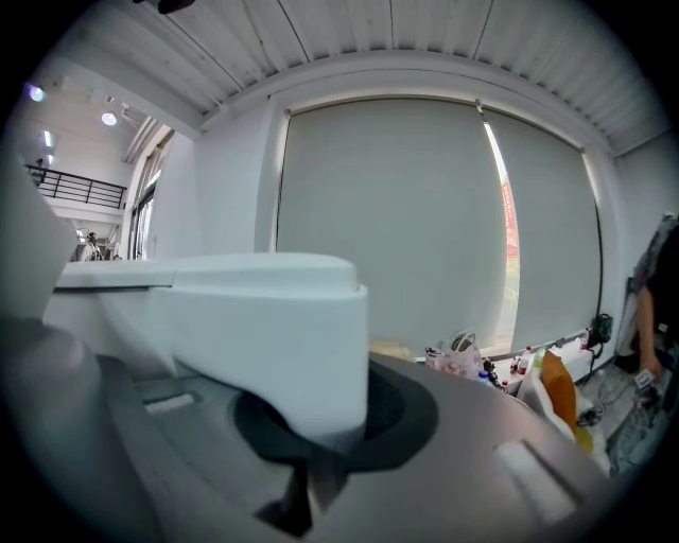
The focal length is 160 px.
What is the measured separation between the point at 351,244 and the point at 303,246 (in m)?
0.298

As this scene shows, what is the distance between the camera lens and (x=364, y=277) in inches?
37.04

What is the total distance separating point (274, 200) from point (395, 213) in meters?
0.770

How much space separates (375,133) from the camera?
80.7cm

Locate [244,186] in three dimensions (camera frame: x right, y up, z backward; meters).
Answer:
(-0.549, 0.483, -0.781)

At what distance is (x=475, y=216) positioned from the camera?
0.771 m

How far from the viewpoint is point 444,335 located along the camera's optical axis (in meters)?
0.899

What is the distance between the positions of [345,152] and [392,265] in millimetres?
754

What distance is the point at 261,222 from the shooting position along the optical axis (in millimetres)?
915

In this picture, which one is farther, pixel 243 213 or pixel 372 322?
pixel 372 322

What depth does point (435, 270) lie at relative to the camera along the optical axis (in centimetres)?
86.3

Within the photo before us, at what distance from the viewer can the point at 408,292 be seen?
907 millimetres

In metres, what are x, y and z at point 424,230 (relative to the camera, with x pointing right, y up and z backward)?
(0.488, 0.226, -0.846)

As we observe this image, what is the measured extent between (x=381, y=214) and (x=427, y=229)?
0.914ft

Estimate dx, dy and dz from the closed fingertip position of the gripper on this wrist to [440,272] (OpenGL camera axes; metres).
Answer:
(0.604, 0.040, -0.752)

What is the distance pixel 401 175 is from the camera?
0.824 metres

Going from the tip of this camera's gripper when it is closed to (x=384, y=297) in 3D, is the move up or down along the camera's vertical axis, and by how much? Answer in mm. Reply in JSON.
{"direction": "down", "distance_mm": 113}

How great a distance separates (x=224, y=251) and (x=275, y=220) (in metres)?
0.380

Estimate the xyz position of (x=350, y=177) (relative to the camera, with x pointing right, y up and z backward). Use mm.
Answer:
(63, 550, -876)

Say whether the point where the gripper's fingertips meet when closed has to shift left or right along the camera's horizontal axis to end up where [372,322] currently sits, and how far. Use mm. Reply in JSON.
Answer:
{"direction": "right", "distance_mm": 213}

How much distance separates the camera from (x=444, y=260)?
846 mm

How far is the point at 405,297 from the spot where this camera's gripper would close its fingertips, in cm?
91.0

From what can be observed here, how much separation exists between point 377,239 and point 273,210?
693 mm
